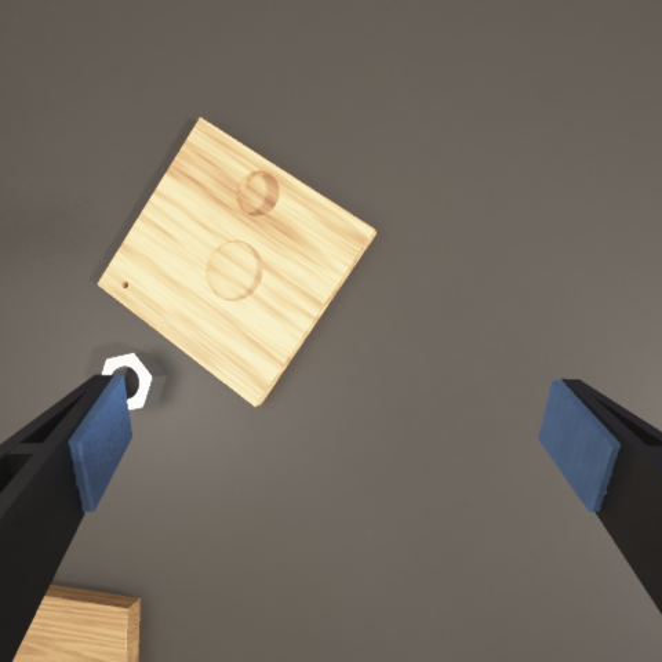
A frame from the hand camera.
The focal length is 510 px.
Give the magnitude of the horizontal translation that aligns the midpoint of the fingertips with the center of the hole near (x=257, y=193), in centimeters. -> 16
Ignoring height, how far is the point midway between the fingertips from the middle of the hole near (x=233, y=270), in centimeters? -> 14
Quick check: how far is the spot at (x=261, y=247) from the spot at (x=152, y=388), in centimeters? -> 13
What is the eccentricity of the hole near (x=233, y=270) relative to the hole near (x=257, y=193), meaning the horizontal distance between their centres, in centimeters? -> 6
